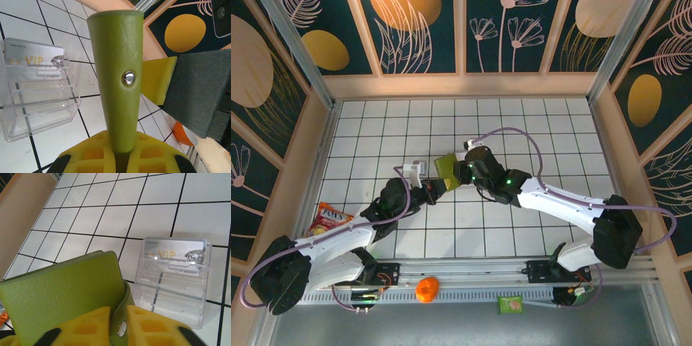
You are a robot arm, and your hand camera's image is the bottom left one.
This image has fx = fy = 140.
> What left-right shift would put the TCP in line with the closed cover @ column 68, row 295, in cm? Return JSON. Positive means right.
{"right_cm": -3.2}
